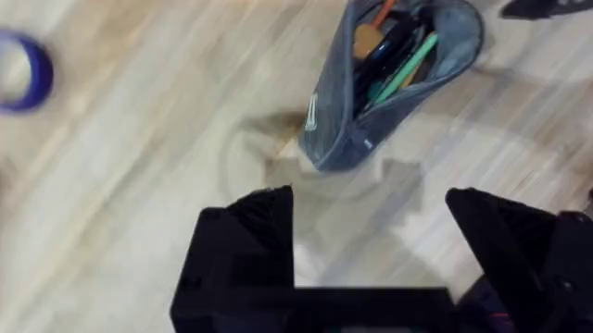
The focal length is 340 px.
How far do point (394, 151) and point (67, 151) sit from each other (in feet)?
1.373

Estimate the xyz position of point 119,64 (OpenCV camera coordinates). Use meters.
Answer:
(-0.221, -0.134, 0.426)

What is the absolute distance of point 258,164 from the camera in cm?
42.5

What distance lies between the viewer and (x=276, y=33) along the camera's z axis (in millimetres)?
414

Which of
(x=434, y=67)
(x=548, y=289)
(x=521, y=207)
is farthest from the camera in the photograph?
(x=434, y=67)

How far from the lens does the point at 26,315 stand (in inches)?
17.92

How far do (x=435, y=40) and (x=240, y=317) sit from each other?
14.64 inches

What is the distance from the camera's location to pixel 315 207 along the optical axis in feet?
1.393

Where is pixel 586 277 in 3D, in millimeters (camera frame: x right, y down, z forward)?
(113, 42, 131)

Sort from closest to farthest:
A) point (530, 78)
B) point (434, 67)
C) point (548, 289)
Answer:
point (548, 289)
point (434, 67)
point (530, 78)

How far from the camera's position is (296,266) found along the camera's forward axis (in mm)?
430

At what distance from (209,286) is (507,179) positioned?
0.410 metres

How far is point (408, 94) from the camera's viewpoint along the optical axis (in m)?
0.327

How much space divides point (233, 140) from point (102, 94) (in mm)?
179

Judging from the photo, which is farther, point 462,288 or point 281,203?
point 462,288

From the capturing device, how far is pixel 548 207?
1.345ft

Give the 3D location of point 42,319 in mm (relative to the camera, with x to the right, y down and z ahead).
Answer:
(-339, 202, 454)

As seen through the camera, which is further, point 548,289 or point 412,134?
point 412,134

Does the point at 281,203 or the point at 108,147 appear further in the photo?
the point at 108,147

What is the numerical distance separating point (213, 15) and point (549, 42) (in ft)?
1.327

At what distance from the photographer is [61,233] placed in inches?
17.54

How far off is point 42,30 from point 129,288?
350 mm

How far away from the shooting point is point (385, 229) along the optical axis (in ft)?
1.384
